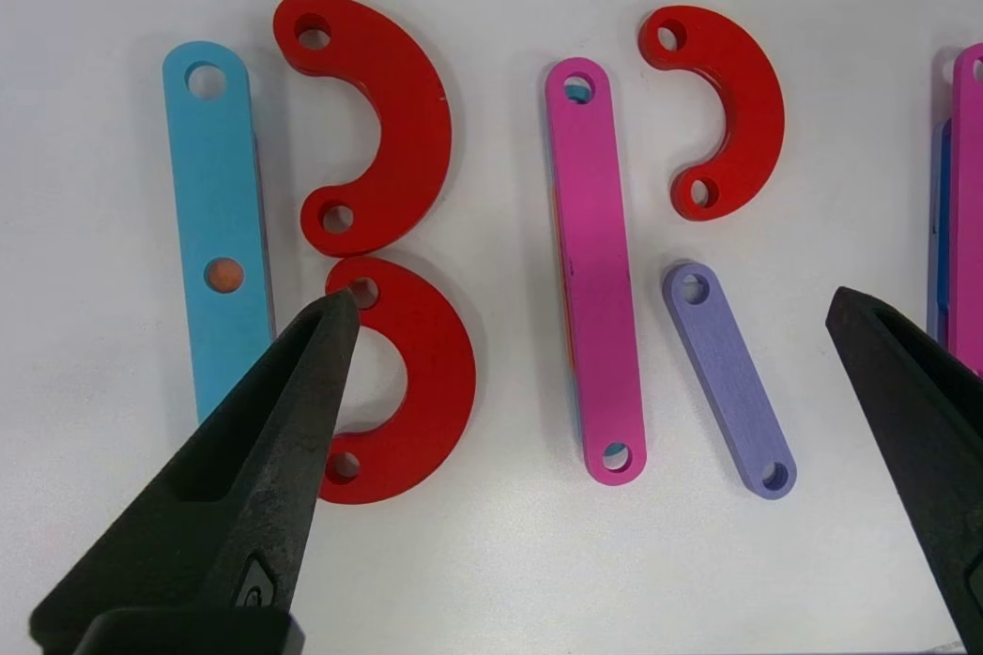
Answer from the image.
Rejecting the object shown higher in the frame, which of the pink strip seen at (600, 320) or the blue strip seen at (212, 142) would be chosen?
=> the pink strip
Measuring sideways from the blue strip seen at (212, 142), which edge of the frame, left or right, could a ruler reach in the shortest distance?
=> left
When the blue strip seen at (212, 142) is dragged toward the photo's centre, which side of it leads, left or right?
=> right
